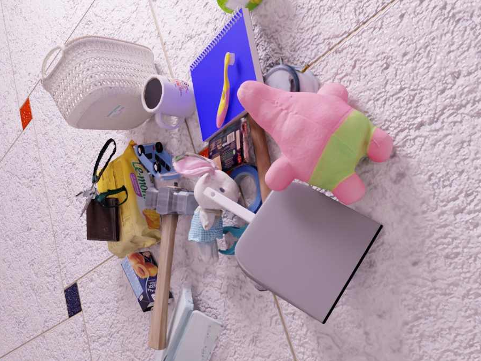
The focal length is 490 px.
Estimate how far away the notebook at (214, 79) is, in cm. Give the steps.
Edges: (246, 9), (204, 141)
Real span ~ 25.1 cm
Apparent span = sqrt((246 - 204)**2 + (141 - 9)**2) = 139 px
Distance = focal length * real span / apparent span = 490 * 25.1 / 139 = 88.5 cm
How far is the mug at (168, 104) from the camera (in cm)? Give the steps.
Edges: (141, 102), (195, 102)
Real span ~ 10.9 cm
Apparent span = 195 - 141 = 54 px
Distance = focal length * real span / apparent span = 490 * 10.9 / 54 = 98.9 cm
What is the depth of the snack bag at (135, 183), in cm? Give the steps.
Edges: (131, 140), (149, 247)
Real span ~ 24.8 cm
Apparent span = sqrt((149 - 131)**2 + (247 - 140)**2) = 109 px
Distance = focal length * real span / apparent span = 490 * 24.8 / 109 = 111.5 cm
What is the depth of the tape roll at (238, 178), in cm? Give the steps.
Edges: (236, 167), (258, 209)
Real span ~ 8.5 cm
Apparent span = sqrt((258 - 236)**2 + (209 - 167)**2) = 47 px
Distance = focal length * real span / apparent span = 490 * 8.5 / 47 = 88.6 cm
